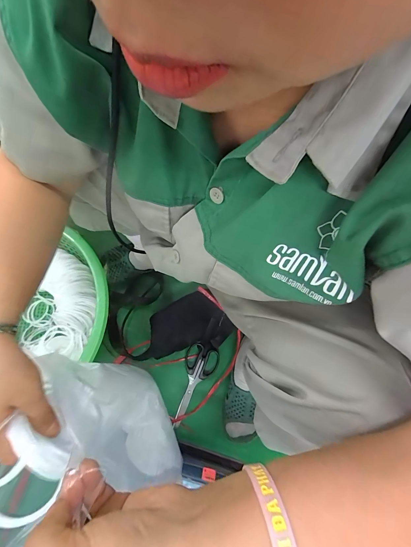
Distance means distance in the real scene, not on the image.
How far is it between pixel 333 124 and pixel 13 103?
25.0cm

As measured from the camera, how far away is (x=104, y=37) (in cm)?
17.2

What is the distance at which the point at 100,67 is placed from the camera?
0.593ft

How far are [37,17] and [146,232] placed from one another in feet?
0.740

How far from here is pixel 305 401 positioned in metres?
0.199

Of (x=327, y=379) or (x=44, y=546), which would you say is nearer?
(x=44, y=546)

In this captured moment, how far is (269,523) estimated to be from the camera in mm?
127

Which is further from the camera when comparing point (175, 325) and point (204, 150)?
point (175, 325)

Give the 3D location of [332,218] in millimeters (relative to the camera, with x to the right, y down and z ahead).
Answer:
(85, -37, 176)

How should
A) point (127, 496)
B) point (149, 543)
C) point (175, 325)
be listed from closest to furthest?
point (149, 543), point (127, 496), point (175, 325)

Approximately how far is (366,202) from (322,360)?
12.4cm

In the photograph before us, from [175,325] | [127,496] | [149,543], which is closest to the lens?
[149,543]

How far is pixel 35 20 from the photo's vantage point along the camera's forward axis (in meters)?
0.159

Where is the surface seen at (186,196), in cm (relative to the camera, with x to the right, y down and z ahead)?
(-1.9, -7.7, 25.7)

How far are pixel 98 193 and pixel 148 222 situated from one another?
160mm

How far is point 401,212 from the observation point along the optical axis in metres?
0.118

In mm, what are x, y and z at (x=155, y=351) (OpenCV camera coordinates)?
(-110, 170, 548)

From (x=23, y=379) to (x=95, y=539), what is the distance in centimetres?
15.5

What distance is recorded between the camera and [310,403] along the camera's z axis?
0.639ft

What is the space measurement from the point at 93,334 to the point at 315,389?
0.412m

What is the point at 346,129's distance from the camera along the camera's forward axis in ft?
0.371

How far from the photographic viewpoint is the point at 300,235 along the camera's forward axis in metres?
0.183

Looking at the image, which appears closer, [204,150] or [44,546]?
[44,546]
